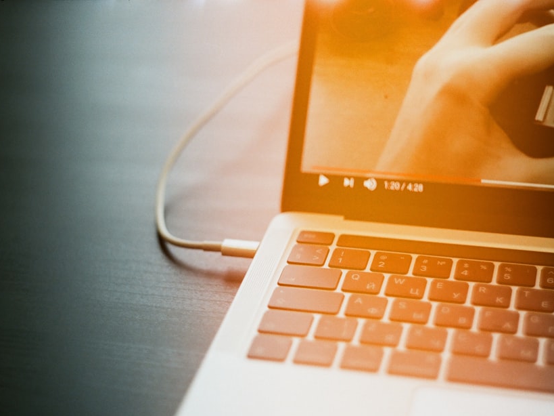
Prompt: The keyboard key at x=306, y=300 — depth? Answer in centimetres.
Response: 36.4 centimetres.

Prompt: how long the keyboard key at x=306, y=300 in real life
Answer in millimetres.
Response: 30 millimetres.

